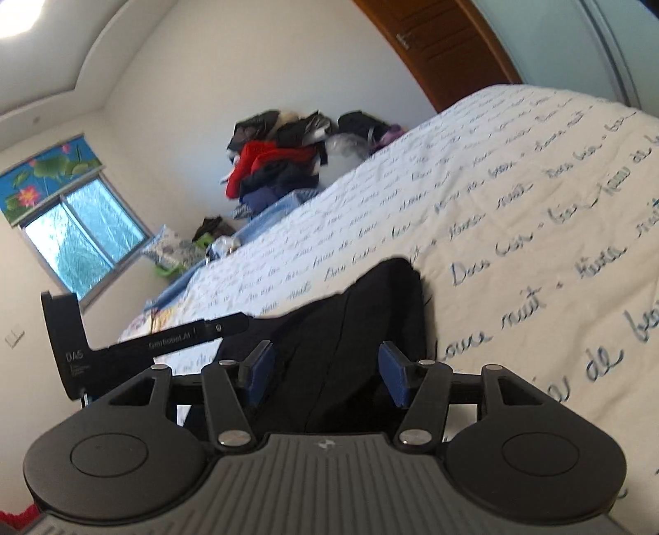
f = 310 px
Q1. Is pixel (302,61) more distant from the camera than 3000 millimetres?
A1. no

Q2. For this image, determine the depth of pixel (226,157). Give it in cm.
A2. about 255.0 centimetres

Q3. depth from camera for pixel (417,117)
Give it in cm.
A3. about 210.4 centimetres

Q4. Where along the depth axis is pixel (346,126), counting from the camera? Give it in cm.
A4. about 218.3 centimetres

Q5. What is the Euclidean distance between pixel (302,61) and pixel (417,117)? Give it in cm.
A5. about 100.3 centimetres

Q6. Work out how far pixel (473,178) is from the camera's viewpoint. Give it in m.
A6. about 0.293 metres

